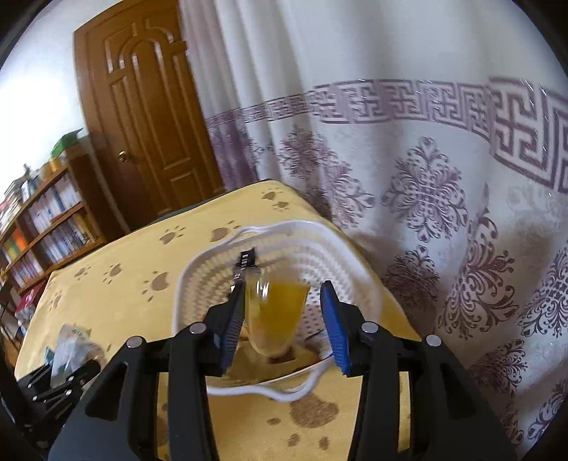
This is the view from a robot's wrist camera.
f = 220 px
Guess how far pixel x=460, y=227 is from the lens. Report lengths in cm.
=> About 19.4 cm.
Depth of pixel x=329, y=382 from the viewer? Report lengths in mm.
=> 161 mm, roughly.
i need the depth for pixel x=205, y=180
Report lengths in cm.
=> It's about 131.3 cm away.
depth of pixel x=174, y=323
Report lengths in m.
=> That's 0.161 m.
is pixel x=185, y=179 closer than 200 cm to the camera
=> yes
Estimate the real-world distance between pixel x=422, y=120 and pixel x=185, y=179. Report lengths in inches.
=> Somewhere around 53.0 in.
